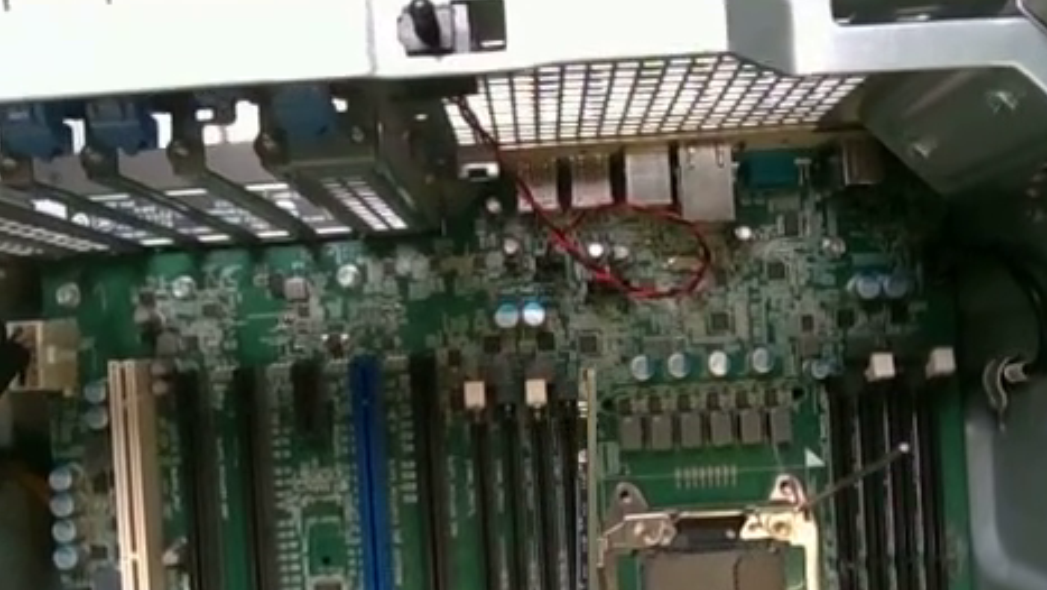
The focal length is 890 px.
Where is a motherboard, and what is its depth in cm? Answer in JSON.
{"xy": [382, 485], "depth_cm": 30.3}
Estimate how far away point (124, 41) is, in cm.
16.0
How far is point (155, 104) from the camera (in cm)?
19.6
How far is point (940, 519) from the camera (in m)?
0.305
